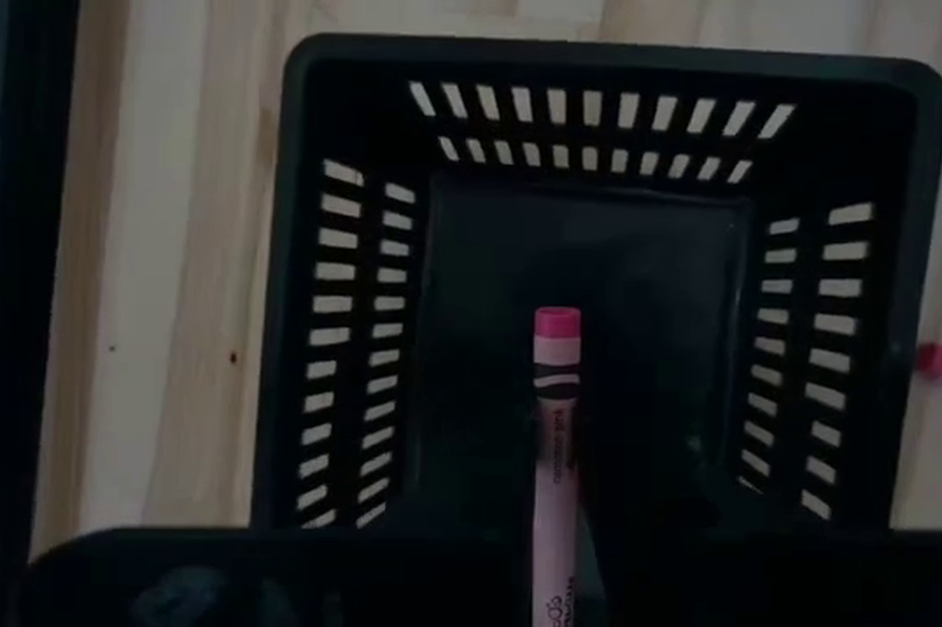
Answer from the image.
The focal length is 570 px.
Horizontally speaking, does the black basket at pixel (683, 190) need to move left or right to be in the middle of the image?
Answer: left
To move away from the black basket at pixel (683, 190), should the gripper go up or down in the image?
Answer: down
